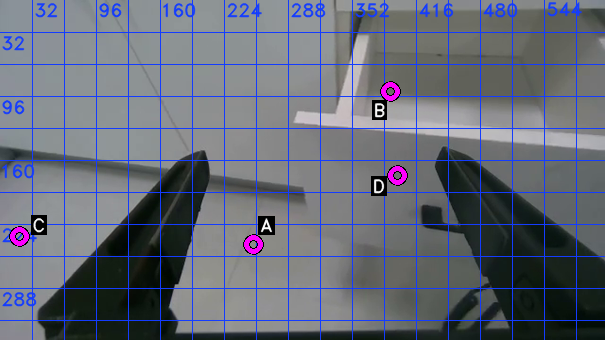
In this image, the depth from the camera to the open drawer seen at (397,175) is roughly 12.5 in.
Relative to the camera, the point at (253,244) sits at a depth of 33.0 in.
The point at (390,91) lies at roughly 23.7 in from the camera.
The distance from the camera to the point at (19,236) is 37.9 in.
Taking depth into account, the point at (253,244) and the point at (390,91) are 20.2 in apart.
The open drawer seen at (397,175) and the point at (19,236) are 45.8 in apart.
